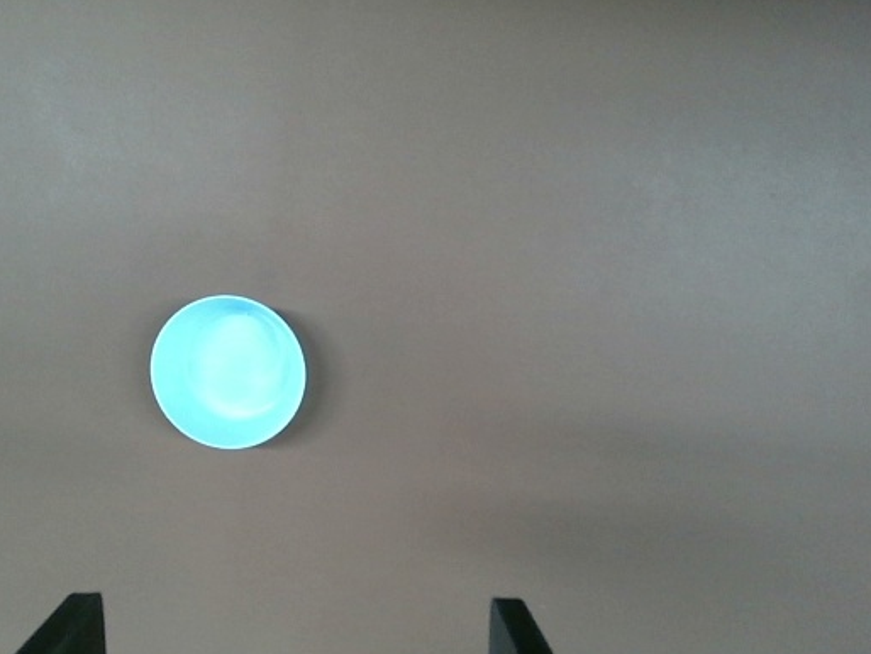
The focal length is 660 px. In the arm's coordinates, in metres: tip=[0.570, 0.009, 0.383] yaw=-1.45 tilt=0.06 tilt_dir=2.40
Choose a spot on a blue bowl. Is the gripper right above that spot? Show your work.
Blue bowl: at (227, 361)
Where the gripper would land: (348, 375)
Gap right in the image ≈ -0.099 m
Gap up in the image ≈ 0.014 m
Image right, in the arm's axes = (cos(yaw), sin(yaw)) = (cos(-1.45), sin(-1.45)) = (0.121, -0.993)
Image up, in the arm's axes = (-sin(yaw), cos(yaw)) = (0.993, 0.121)
Move = gap right × image right + gap up × image up = -0.099 × (0.121, -0.993) + 0.014 × (0.993, 0.121) = (0.002, 0.100) m
Target = tip + move = (0.570, 0.009) + (0.002, 0.100) = (0.572, 0.109) m
Distance to move = √(0.002² + 0.100²) = 0.100 m
Lined up (within 0.02 m)? 0.100 ≥ 0.02, so no
